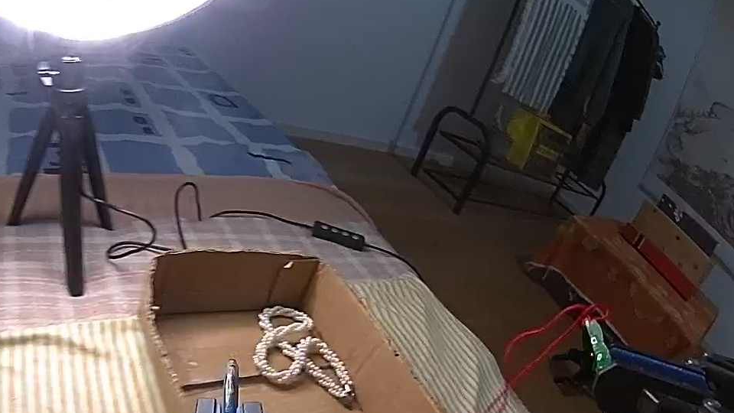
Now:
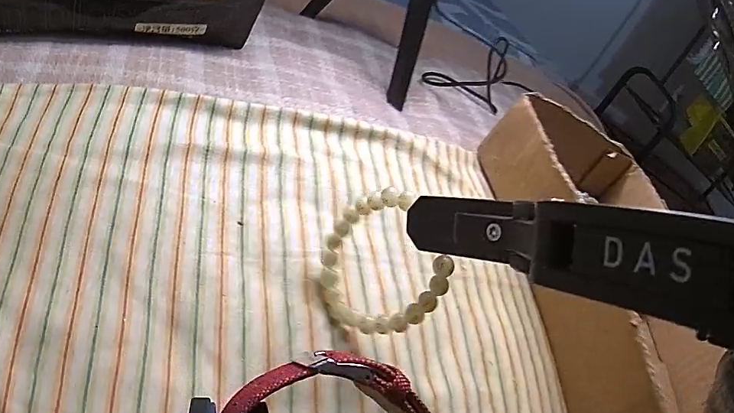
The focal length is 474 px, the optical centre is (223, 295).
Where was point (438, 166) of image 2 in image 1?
[84, 347]
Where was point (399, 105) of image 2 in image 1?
[78, 290]
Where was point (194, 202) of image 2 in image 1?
out of view
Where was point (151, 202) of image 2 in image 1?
out of view
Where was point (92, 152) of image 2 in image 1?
out of view
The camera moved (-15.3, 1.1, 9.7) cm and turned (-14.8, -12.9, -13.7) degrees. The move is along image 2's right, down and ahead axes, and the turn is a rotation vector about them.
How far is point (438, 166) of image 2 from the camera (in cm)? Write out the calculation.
Same point in image 1: (84, 347)
Lens distortion: too large to triangulate
Depth ≈ 26.1 cm
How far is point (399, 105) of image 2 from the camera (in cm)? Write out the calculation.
Same point in image 1: (78, 290)
Lens distortion: too large to triangulate
Depth ≈ 31.2 cm
